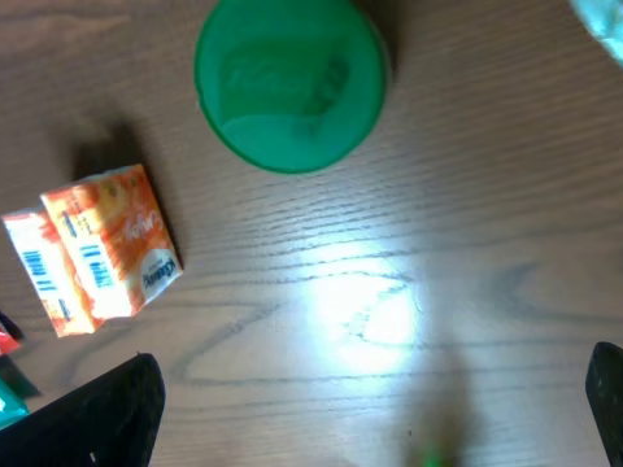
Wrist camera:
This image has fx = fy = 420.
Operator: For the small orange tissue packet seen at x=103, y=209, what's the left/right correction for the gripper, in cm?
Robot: left by 13.5 centimeters
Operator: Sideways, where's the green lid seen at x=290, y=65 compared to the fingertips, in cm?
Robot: left by 2.6 centimeters
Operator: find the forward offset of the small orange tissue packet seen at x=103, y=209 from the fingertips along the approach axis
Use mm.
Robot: 127 millimeters
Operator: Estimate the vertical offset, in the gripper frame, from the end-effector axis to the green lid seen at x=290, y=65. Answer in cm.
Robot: up by 6.3 centimeters
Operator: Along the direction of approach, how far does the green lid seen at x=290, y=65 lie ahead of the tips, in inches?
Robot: 3.1 inches
